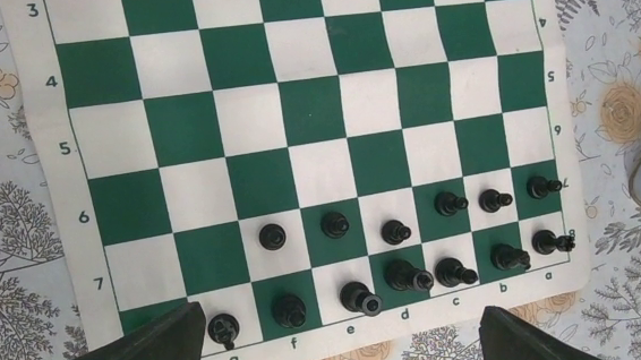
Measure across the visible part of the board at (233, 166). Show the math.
Real span: about 33.0 cm
Endpoints: (50, 189), (569, 125)
Span in the image = sqrt((569 - 50)^2 + (189 - 125)^2) = 523 px
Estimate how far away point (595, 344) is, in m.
0.363
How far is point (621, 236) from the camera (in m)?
0.364
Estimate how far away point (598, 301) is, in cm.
36.2
